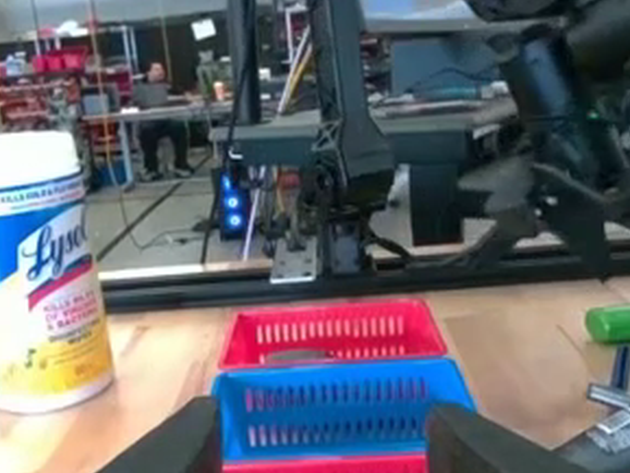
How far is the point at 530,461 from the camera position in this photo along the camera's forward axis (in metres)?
0.083

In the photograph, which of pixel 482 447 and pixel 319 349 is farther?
pixel 319 349

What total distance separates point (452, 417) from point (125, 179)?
4363 millimetres

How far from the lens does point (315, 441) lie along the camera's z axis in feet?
1.181

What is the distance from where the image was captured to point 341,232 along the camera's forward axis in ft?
2.230

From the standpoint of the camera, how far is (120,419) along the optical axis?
428mm

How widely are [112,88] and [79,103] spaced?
21.5 cm

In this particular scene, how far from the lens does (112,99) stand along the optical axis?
13.916 feet

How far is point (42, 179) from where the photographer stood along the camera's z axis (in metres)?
0.458

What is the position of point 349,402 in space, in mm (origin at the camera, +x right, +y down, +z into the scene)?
(17, 84, 354)

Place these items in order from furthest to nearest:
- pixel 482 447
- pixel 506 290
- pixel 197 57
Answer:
pixel 197 57, pixel 506 290, pixel 482 447

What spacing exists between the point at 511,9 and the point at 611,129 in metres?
0.102

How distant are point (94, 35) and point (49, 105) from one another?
1.604 ft

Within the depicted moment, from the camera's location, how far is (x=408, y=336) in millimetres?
446

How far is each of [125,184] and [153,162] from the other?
8.64 inches

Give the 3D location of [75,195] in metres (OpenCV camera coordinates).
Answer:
(-0.167, -0.028, 0.483)

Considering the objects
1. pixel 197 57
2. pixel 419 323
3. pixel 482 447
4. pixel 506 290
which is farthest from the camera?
pixel 197 57

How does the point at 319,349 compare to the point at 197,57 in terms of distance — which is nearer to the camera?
the point at 319,349

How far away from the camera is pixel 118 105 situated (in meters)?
4.248

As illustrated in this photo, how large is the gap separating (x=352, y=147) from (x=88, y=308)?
26.5 cm

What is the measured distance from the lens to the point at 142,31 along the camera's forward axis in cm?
426.1

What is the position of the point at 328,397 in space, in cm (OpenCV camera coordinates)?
(0.6, 8.2, 35.4)

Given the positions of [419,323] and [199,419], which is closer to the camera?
[199,419]
